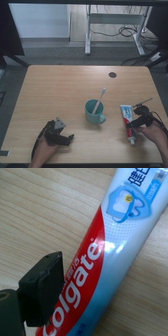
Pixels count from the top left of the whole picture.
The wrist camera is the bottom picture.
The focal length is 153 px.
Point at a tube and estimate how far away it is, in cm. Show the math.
Location: (113, 252)
Edges: (85, 235), (131, 262)
Size in pixels = √((131 − 85)² + (262 − 235)²) = 53 px
True size ≈ 3.9 cm
Distance from the camera = focal length × true size ÷ size in pixels = 153 × 3.9 ÷ 53 = 11.3 cm
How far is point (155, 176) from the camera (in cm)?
11.0
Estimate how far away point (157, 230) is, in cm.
12.9
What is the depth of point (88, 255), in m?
0.10
